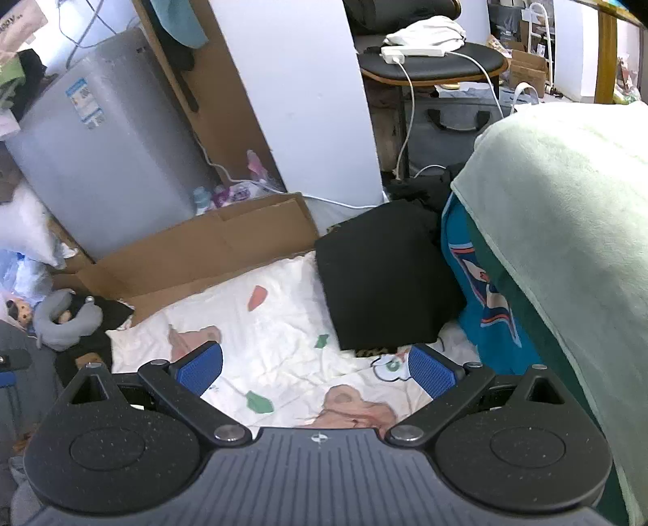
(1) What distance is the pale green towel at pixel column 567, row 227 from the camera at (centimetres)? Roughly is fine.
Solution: From where the picture was taken, the pale green towel at pixel column 567, row 227 is about 23 cm away.
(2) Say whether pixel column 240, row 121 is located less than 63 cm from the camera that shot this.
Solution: no
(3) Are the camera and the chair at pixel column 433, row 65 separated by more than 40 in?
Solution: no
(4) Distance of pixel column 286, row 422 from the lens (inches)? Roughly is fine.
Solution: The distance from the camera to pixel column 286, row 422 is 23 in.
